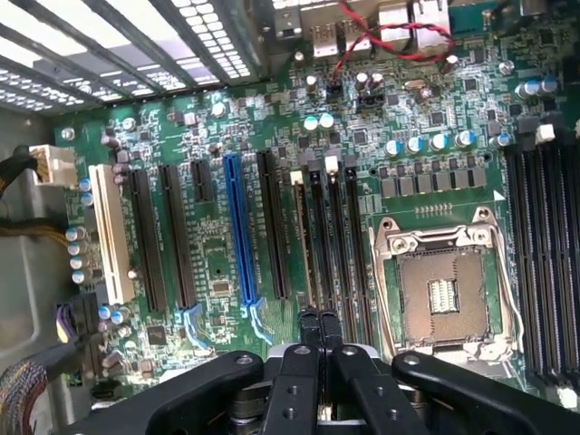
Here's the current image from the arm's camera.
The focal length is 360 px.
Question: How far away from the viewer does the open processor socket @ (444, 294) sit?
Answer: Roughly 21.4 centimeters from the viewpoint.

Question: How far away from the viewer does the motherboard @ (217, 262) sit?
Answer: Roughly 22.6 centimeters from the viewpoint.

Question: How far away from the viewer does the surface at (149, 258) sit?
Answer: Roughly 22.3 centimeters from the viewpoint.

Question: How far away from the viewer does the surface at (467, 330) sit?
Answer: Roughly 21.3 centimeters from the viewpoint.

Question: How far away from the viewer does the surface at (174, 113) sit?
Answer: Roughly 22.1 centimeters from the viewpoint.

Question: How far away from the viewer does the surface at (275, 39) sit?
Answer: Roughly 20.2 centimeters from the viewpoint.

